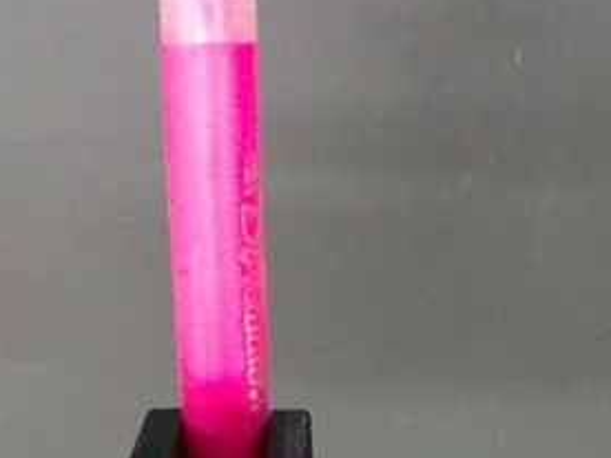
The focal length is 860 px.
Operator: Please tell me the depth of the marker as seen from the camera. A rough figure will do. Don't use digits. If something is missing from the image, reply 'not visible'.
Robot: fourteen centimetres
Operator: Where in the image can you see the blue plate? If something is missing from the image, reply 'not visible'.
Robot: not visible
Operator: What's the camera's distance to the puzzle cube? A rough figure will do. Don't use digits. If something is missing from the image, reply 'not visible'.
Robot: not visible
